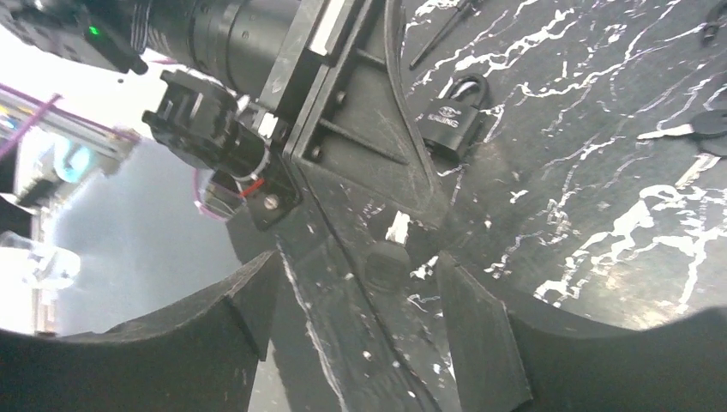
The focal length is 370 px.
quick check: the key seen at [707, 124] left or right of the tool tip Confirmed: right.
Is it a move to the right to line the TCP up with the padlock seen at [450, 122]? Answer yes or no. yes
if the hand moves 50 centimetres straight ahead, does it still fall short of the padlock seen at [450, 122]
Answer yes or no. no
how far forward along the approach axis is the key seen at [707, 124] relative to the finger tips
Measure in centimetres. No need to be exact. Estimated 13 centimetres.
